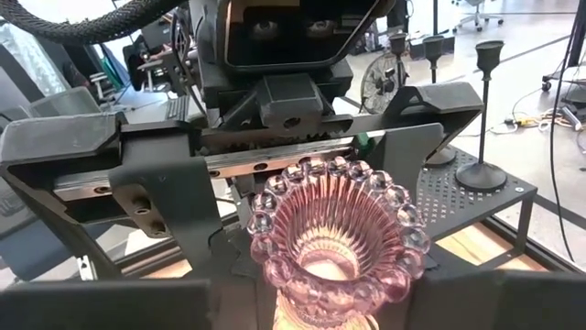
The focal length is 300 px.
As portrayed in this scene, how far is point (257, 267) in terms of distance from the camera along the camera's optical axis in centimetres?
6.4

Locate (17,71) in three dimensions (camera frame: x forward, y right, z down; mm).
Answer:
(2997, -2770, -960)

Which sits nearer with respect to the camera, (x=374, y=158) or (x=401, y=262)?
(x=401, y=262)

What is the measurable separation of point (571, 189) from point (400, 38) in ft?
5.88

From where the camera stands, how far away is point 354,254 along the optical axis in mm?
78

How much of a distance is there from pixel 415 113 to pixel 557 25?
205.08 inches

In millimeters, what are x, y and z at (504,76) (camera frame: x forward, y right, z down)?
(2955, 2157, -902)

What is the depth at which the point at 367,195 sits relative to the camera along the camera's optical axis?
0.07 meters

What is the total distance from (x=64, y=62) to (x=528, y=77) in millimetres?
5918

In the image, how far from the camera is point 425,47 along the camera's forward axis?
17.15 inches

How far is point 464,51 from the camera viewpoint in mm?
3836

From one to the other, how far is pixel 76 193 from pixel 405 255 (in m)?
0.11

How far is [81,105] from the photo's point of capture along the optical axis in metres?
2.54

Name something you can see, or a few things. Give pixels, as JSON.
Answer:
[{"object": "mesh box", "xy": [458, 202]}]

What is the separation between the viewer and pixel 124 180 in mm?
91

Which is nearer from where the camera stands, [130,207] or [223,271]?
[223,271]

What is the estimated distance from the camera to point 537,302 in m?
0.04

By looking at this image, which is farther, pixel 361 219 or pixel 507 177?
pixel 507 177
